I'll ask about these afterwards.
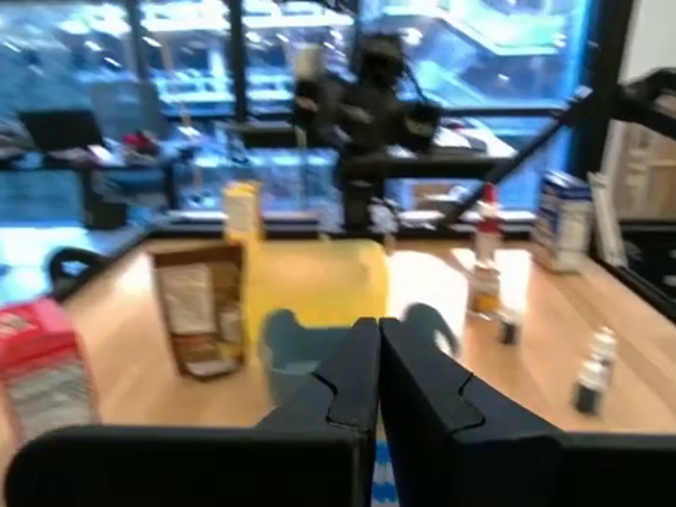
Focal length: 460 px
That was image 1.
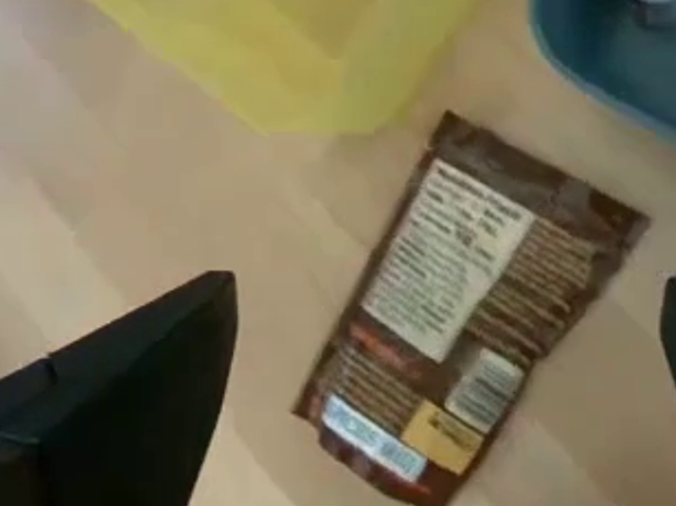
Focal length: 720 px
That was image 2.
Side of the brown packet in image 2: right.
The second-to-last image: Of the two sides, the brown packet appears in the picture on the left.
